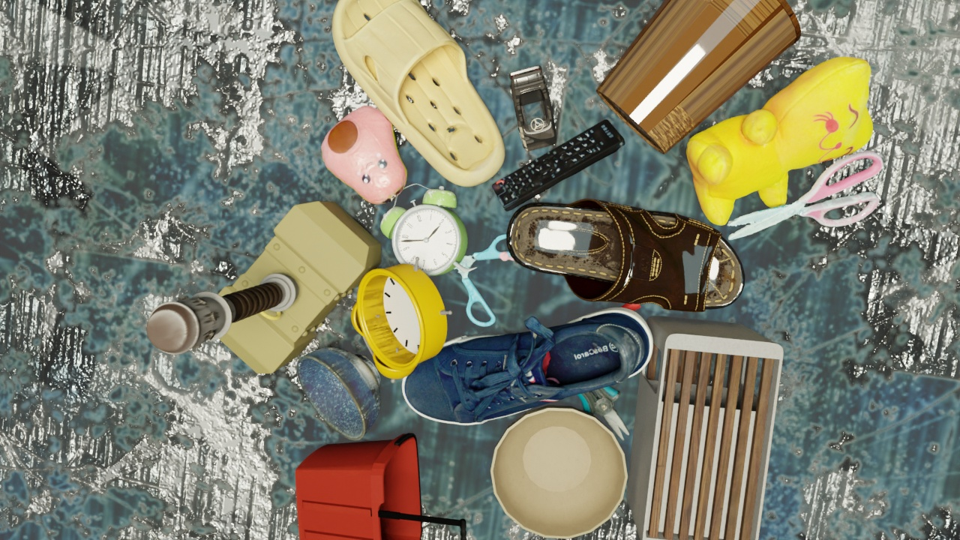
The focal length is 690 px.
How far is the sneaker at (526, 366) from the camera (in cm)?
73.4
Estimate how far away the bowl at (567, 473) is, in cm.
79.4
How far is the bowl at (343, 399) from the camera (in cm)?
78.9
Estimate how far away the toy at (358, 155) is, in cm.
77.4
